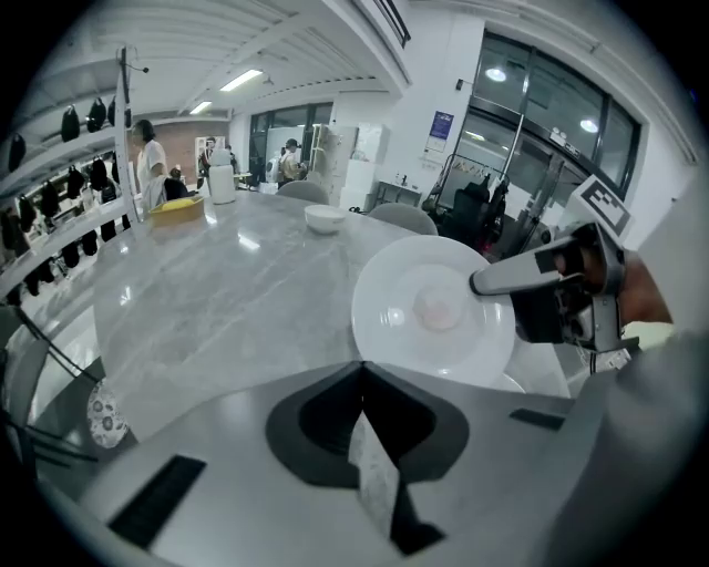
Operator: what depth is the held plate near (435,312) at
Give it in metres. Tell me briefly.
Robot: I'd say 0.15 metres.
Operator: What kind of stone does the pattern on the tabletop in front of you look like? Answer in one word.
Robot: Marble
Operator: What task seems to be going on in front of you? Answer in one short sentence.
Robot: A plate is being held in a gripper over the table, apparently to move it or set it down.
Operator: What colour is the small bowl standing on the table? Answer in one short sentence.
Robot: The small bowl is white.
